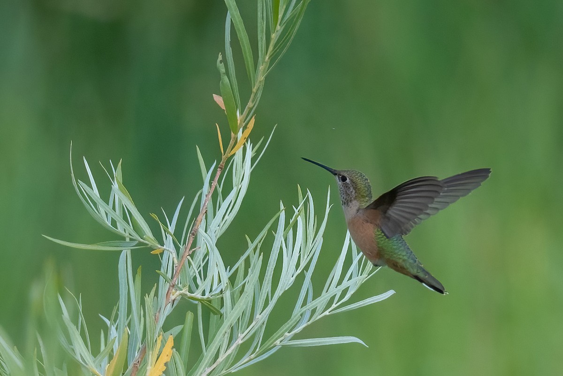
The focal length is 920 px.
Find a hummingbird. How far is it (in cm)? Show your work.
Pixel: (399, 215)
Edge pixels: (348, 224), (488, 177)
Span in the image = √((488 - 348)² + (224 - 177)²) = 148 px
Actual span ≈ 5.2 cm
Distance = focal length × actual span / span in the image = 920 × 5.2 / 148 = 32.3 cm
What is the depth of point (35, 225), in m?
0.45
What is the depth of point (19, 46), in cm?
44.5
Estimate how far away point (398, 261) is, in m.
0.33
